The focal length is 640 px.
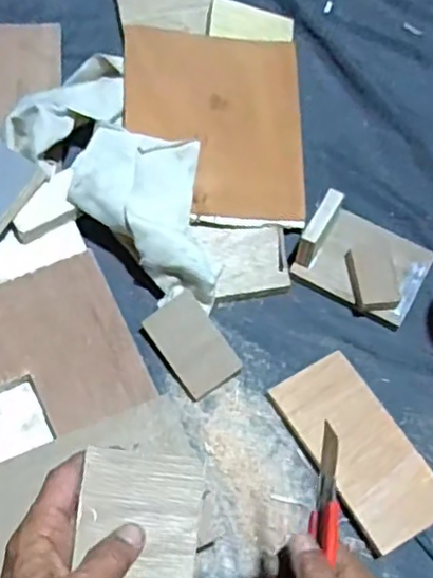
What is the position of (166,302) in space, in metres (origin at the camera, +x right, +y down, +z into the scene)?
(-0.046, 0.014, 0.592)

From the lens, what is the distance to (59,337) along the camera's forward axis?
21.51 inches

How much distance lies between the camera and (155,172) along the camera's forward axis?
608 millimetres

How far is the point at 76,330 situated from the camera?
0.551 m

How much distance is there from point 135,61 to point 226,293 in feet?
0.804

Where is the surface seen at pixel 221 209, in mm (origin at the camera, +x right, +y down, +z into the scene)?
(4, -72, 629)

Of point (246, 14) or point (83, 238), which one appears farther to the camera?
point (246, 14)

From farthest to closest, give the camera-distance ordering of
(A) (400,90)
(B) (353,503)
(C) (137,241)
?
(A) (400,90)
(C) (137,241)
(B) (353,503)

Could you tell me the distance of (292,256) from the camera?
0.627 m

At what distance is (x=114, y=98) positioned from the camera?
2.175 feet

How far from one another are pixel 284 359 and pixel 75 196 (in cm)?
24.0

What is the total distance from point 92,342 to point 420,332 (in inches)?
11.93

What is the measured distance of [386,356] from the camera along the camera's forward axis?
594mm

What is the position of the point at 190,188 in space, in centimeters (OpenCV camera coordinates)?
(-2.4, -8.8, 60.9)

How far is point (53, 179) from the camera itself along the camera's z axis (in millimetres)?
616

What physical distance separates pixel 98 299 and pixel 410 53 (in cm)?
44.7

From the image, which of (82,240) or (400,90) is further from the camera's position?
(400,90)

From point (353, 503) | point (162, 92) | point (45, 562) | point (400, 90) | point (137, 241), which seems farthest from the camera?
point (400, 90)

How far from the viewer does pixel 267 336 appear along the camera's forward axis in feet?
1.966

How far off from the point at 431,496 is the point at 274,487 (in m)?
0.130

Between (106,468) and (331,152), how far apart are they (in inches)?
17.59

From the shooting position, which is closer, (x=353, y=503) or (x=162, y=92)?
(x=353, y=503)

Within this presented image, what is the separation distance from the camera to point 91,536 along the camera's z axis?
343 mm
